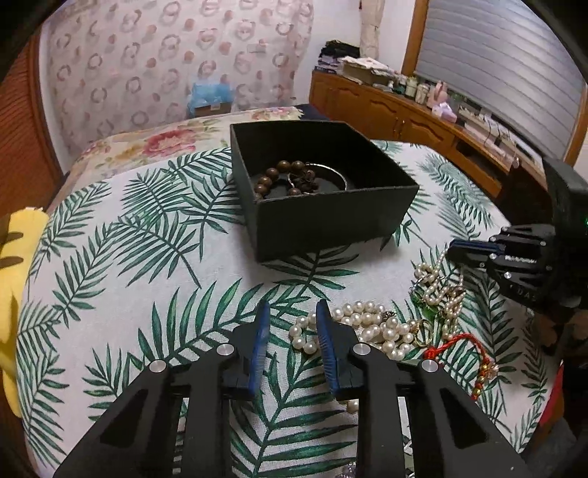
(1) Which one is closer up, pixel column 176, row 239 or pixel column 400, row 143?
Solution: Pixel column 176, row 239.
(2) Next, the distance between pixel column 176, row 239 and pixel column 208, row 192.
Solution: 6.3 centimeters.
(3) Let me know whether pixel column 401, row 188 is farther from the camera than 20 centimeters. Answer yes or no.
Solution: No.
